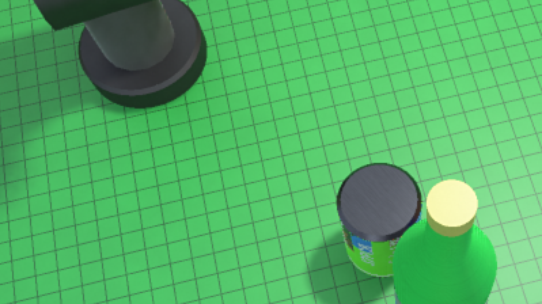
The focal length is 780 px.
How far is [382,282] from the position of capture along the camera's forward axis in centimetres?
74.2

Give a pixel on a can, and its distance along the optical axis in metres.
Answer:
(376, 215), 0.657 metres

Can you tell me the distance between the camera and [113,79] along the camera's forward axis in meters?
0.852

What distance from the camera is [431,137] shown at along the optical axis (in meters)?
0.802

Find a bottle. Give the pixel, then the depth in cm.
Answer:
(443, 277), 50.9 cm

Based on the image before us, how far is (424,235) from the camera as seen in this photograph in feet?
1.639

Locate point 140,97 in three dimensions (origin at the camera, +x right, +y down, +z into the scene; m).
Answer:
(-0.132, -0.055, 0.847)

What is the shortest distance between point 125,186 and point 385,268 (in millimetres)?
287

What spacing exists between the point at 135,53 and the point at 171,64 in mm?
40

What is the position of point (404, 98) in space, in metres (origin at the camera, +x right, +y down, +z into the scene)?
(0.141, -0.058, 0.828)

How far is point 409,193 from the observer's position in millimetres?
661

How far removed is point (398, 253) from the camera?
550mm

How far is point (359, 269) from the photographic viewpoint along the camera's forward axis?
2.454 feet

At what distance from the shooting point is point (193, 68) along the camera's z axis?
2.809 ft
